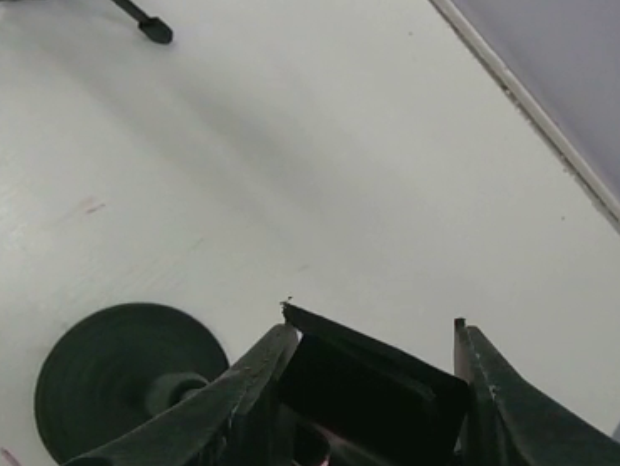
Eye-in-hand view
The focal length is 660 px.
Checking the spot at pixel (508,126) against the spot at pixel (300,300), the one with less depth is the spot at pixel (300,300).
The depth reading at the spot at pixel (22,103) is 432 millimeters.
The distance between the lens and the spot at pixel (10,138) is 425 millimeters.
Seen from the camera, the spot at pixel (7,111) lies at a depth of 428 millimeters.
